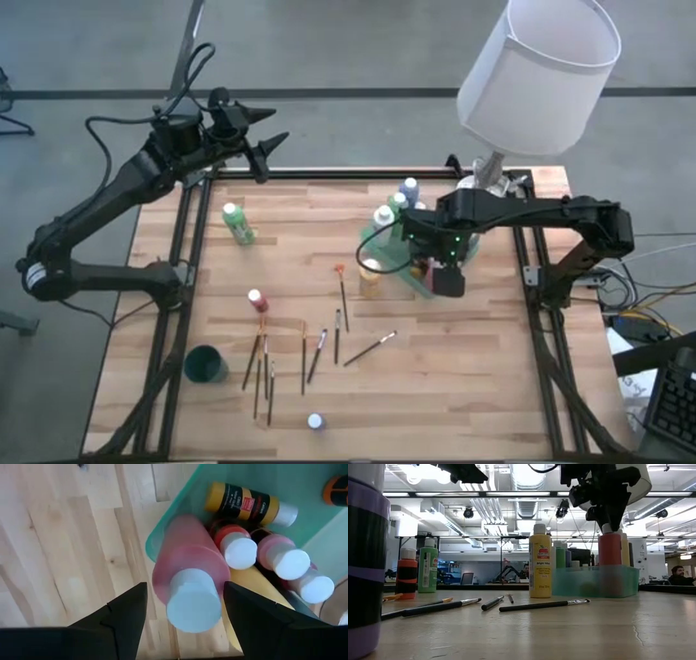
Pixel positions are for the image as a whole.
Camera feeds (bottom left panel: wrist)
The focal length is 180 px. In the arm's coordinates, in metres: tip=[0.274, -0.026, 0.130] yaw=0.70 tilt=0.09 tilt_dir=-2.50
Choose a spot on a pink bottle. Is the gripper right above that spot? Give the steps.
Pink bottle: pixel (187, 581)
Going straight down, the gripper lands at: (190, 590)
Gap right in the image ≈ -0.002 m
Gap up in the image ≈ 0.016 m
Image right, in the arm's axes = (cos(yaw), sin(yaw)) = (cos(0.70), sin(0.70)) = (0.765, 0.644)
Image up, in the arm's axes = (-sin(yaw), cos(yaw)) = (-0.644, 0.765)
Move = gap right × image right + gap up × image up = -0.002 × (0.765, 0.644) + 0.016 × (-0.644, 0.765) = (-0.012, 0.011) m
Target = tip + move = (0.274, -0.026) + (-0.012, 0.011) = (0.262, -0.015) m
Distance to move = √((-0.012)² + 0.011²) = 0.016 m
Lined up (within 0.02 m)? 0.016 < 0.02, so yes
